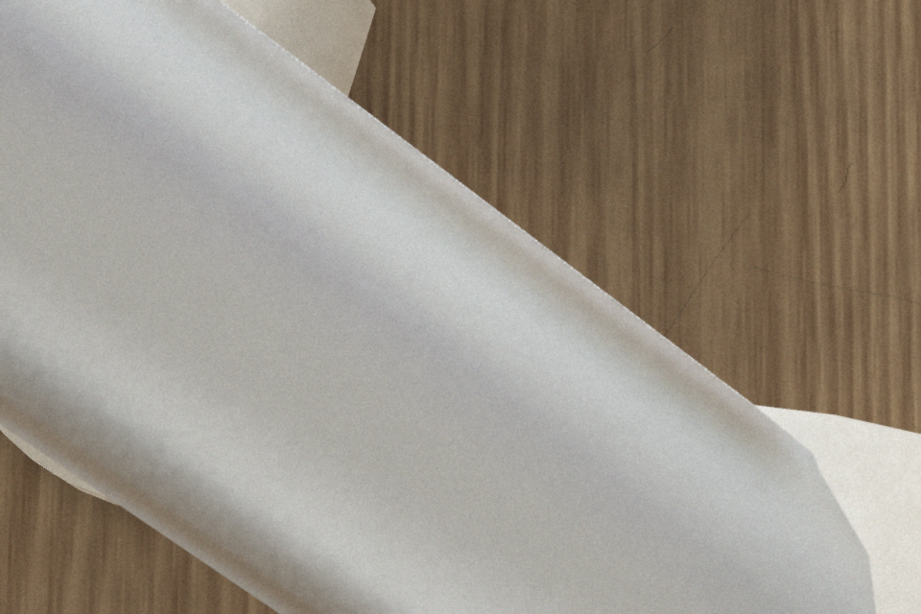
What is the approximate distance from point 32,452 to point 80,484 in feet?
0.049

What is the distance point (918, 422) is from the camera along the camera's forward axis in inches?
29.57

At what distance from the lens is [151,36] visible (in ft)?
1.243

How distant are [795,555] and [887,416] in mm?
344

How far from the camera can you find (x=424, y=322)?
1.278ft

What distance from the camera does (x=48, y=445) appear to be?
15.77 inches

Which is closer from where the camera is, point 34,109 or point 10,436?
point 34,109

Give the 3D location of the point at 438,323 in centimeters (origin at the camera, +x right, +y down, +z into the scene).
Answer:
(-0.3, 0.2, 39.1)

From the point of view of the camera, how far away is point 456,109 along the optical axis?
2.507 ft

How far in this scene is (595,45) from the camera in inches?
30.20

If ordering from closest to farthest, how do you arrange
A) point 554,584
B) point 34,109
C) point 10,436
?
1. point 34,109
2. point 554,584
3. point 10,436

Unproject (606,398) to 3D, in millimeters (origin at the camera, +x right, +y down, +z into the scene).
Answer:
(21, 13, 403)

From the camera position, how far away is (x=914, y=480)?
1.384ft

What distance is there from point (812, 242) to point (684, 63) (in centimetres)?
6.0

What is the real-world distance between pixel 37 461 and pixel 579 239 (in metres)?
0.158

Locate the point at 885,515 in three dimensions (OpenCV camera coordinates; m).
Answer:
(0.064, 0.032, 0.422)

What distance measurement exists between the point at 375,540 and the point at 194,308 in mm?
44

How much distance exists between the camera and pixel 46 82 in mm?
369

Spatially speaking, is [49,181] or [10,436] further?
[10,436]

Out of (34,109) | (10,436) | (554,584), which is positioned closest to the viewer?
(34,109)

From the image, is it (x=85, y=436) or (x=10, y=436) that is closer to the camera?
(x=85, y=436)

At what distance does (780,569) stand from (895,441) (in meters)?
0.030

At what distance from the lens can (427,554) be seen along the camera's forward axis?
1.297ft
